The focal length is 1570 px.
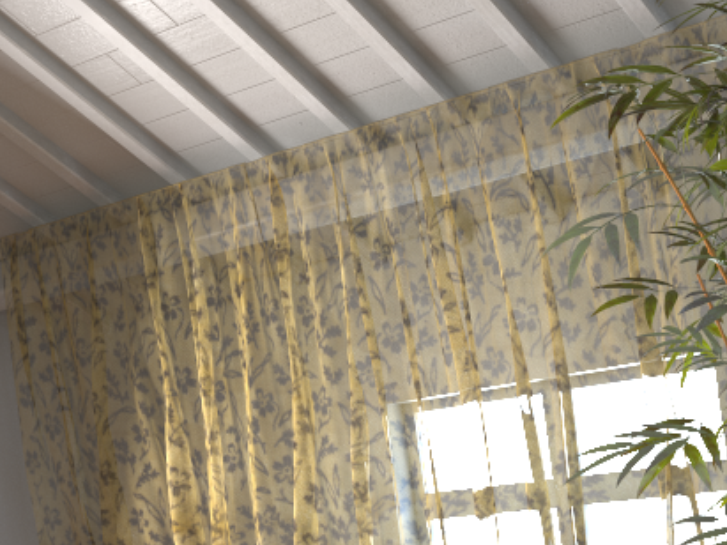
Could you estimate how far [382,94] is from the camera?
19.3 ft

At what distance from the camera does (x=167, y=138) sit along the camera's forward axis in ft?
20.8

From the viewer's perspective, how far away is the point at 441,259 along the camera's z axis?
71.0 ft

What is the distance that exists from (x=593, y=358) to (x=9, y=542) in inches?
280

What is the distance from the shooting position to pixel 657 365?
1921 cm

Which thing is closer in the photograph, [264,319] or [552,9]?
[552,9]

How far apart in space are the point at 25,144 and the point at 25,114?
0.45 feet

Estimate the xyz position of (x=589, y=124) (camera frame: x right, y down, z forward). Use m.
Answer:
(1.85, -1.20, 13.21)

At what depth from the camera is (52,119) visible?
6334mm

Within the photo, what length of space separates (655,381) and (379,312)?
18.1ft

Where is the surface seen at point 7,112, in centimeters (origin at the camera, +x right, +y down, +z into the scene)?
(-144, -65, 630)

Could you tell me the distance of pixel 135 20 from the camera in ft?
18.7

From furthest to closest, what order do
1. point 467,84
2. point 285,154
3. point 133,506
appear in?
1. point 133,506
2. point 285,154
3. point 467,84

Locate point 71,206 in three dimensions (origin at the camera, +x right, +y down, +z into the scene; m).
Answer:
(-1.29, -0.29, 6.90)

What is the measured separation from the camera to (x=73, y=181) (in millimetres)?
6595

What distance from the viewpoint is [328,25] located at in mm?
5577

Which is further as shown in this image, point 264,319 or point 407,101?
point 264,319

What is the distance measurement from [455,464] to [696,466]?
1062 centimetres

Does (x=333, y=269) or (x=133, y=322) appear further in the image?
(x=133, y=322)

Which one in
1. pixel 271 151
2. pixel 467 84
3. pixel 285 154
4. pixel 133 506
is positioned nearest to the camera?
pixel 467 84

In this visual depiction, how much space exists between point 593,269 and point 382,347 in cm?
344

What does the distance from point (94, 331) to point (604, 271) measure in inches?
395

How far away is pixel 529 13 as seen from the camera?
17.6ft
